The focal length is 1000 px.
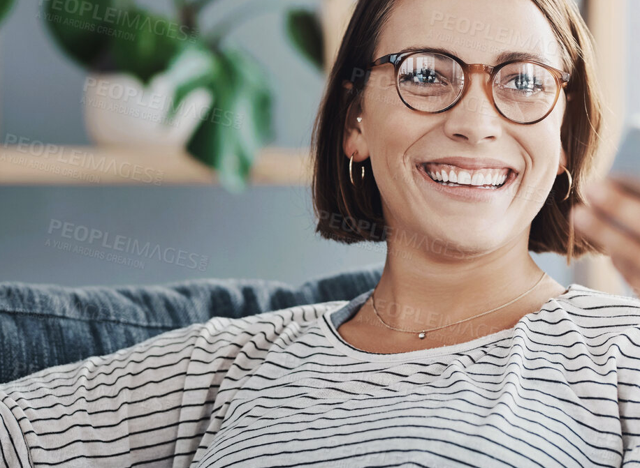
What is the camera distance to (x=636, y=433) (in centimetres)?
92

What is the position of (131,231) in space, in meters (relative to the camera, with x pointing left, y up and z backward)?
(0.45, 0.01, -2.39)

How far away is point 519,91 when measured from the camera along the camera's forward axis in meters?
1.13

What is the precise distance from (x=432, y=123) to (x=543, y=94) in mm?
131

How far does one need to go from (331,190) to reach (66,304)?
1.35 feet

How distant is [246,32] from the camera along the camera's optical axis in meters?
2.35

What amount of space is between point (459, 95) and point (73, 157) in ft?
3.78

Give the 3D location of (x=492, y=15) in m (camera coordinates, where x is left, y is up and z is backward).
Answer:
(-0.20, 0.25, -1.14)

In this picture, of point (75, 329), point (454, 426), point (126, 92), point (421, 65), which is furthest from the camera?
point (126, 92)

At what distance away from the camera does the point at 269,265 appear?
93.3 inches

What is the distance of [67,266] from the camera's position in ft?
7.88

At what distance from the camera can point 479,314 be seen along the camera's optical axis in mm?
1171

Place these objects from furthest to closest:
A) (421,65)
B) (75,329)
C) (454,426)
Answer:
(75,329) > (421,65) > (454,426)

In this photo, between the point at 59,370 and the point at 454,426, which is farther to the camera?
the point at 59,370

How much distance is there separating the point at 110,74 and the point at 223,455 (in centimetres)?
125

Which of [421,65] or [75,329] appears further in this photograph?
[75,329]

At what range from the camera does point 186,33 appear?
215 centimetres

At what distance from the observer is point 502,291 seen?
118 cm

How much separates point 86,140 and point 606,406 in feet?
5.54

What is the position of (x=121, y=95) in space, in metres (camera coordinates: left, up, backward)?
(0.40, 0.28, -2.06)

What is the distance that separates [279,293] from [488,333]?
47cm

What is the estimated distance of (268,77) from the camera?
2325mm

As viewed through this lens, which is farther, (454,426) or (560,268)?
(560,268)
